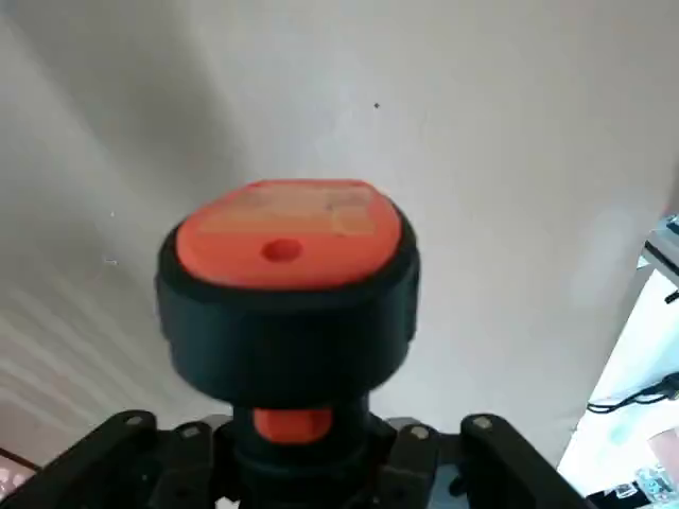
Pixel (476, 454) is 22.1 cm above the table.
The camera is 25.7 cm above the table.
